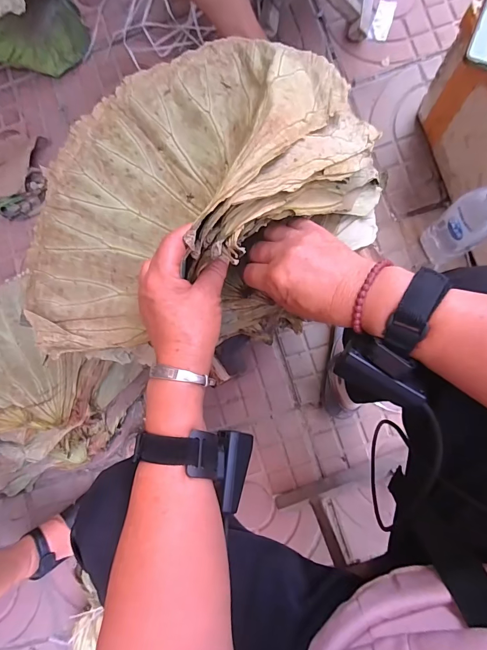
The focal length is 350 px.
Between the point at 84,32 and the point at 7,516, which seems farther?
the point at 84,32

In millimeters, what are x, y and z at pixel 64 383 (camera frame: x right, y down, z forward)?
(-321, 107, 618)

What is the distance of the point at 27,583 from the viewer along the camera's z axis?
736 mm

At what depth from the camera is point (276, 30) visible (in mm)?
825

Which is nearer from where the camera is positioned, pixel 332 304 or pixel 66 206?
pixel 332 304

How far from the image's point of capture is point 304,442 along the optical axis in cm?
71.7

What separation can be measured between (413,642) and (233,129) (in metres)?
0.453

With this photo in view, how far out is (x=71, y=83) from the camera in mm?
872

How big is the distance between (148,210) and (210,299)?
0.548 feet

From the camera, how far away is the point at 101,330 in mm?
381

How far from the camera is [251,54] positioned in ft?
1.323

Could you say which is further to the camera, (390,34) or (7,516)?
(390,34)

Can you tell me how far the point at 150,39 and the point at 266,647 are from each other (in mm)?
1119

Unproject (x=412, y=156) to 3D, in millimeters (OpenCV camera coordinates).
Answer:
(355, -353, 780)

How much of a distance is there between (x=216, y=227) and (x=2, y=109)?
36.69 inches

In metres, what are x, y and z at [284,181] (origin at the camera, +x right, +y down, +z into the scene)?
(0.032, -0.113, 0.289)

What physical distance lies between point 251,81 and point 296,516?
0.724 metres

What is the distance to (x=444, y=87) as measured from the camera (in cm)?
66.7

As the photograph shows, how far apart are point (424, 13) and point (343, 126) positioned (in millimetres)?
698

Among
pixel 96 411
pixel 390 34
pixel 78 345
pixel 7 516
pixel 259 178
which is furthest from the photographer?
pixel 390 34

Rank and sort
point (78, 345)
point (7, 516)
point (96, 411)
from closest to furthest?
point (78, 345), point (96, 411), point (7, 516)

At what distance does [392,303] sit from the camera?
273 millimetres

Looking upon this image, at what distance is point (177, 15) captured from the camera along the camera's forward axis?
855 millimetres
